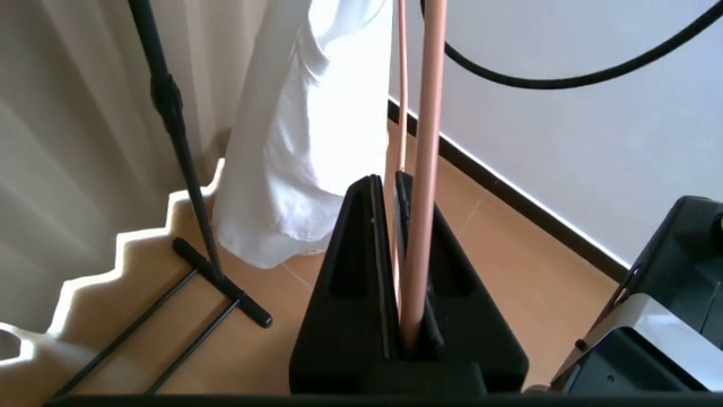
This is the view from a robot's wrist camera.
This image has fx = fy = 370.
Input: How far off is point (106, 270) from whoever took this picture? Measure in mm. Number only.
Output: 1092
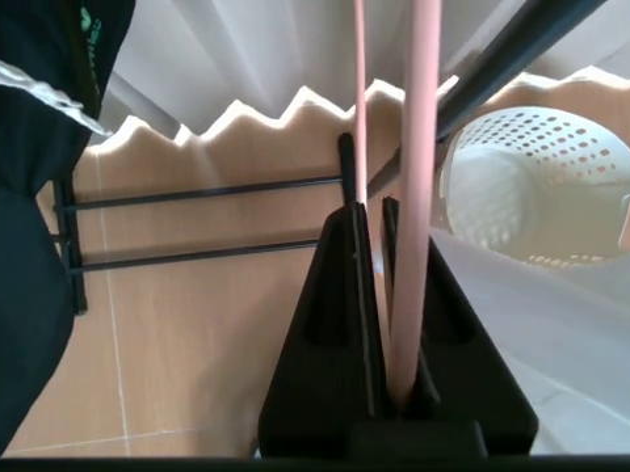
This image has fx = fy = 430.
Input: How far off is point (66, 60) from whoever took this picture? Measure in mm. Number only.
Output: 393
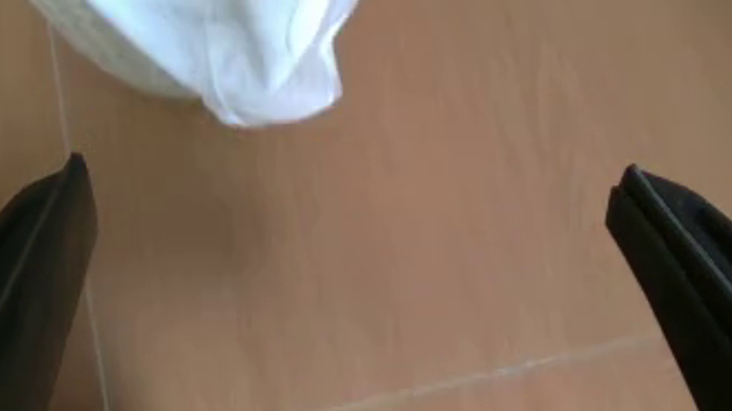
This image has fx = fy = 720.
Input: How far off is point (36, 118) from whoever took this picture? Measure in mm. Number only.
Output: 761
